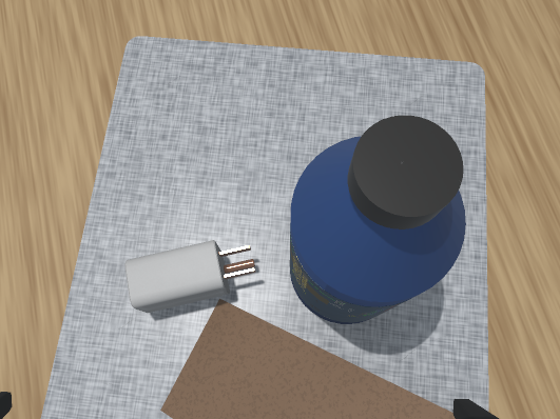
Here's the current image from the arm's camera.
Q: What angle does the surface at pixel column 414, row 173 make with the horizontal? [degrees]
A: 0 degrees
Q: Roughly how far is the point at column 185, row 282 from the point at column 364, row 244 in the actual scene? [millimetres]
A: 124 mm
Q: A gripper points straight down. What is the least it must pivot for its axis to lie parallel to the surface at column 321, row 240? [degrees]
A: 31 degrees
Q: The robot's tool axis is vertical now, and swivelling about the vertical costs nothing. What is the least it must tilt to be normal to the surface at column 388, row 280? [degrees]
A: 59 degrees
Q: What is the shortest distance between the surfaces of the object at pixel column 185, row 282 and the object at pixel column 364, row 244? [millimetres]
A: 19 mm
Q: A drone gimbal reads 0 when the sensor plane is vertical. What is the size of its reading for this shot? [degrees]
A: 73 degrees
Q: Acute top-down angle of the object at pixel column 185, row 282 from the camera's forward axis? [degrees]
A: 80 degrees
